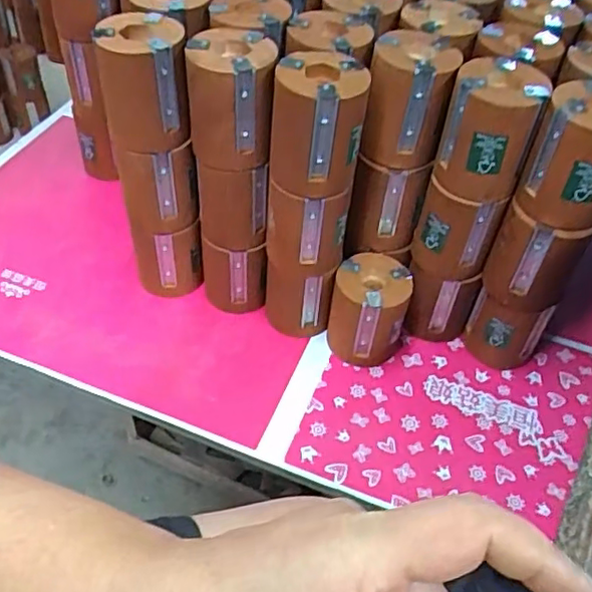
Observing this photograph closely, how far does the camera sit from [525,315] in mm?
655

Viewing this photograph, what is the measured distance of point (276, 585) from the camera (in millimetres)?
162

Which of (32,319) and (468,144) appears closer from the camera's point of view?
(468,144)

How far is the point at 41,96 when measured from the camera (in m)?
1.485

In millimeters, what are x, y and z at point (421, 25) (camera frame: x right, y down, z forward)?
(126, -270, 633)

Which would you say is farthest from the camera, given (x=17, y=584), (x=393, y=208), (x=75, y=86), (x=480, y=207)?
(x=75, y=86)

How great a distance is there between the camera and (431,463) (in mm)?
630

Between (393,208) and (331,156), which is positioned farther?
(393,208)

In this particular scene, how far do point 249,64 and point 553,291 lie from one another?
0.369 meters

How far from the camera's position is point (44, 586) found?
0.584ft

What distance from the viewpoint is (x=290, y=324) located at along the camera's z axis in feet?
2.356

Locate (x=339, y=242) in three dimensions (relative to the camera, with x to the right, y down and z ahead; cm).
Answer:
(4.4, -5.4, 63.6)

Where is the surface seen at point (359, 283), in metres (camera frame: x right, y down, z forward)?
(0.068, -0.013, 0.674)

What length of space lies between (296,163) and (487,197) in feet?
0.595

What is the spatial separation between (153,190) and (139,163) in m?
0.034

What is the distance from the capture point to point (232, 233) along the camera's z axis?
2.223 feet

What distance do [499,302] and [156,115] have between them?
0.387 metres

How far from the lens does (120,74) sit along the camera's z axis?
553 mm

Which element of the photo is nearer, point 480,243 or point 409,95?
point 409,95

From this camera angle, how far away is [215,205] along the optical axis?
0.653 m

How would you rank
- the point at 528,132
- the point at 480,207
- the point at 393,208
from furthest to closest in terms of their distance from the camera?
the point at 393,208 > the point at 480,207 > the point at 528,132

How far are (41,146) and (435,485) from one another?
0.739 meters

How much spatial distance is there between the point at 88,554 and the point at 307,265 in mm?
479
